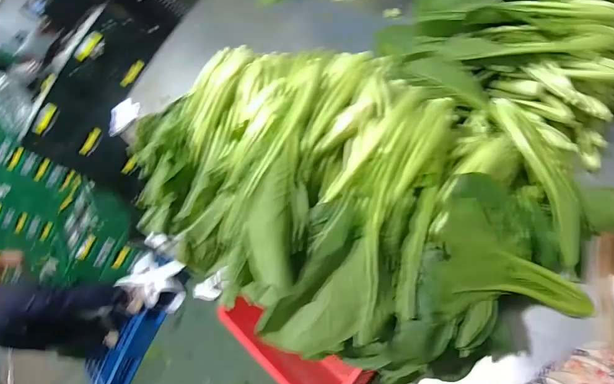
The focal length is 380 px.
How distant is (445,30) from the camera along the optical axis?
49.3 cm

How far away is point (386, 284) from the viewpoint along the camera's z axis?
0.363 meters

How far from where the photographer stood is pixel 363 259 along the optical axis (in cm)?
36.8

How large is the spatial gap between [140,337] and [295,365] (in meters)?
1.097

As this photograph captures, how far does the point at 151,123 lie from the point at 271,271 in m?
0.572

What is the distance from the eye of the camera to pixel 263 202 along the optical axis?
41.8cm

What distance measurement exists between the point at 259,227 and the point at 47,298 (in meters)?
1.669

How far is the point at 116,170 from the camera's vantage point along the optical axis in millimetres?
1870

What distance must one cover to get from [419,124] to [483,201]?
0.110 m

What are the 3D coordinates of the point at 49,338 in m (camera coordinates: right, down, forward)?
(-1.537, 0.756, 1.720)

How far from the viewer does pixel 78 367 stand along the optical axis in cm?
206.9

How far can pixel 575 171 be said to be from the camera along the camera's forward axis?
1.424 ft

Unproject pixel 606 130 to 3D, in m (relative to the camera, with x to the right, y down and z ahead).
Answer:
(0.431, -0.115, 0.427)

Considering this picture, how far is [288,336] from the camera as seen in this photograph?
37.4cm

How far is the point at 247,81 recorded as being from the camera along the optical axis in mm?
551

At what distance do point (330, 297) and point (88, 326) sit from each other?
206.3cm

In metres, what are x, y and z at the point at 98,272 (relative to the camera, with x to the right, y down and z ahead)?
(-1.108, 0.372, 1.758)
